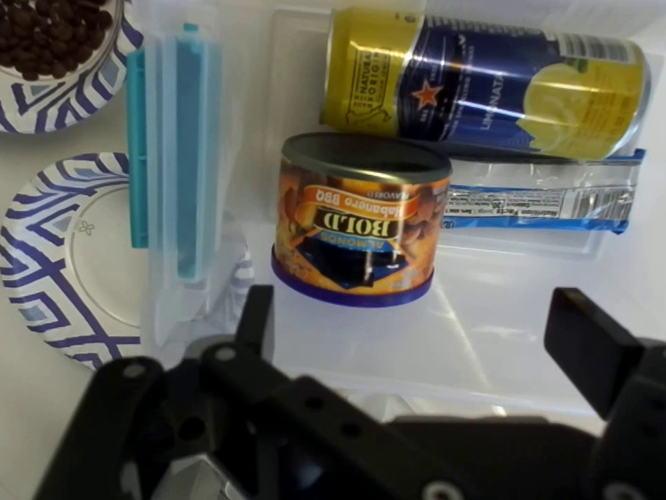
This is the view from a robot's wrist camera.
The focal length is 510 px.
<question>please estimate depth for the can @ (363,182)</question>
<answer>About 20.9 cm.</answer>
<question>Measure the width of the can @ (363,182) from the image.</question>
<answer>About 7.5 cm.</answer>
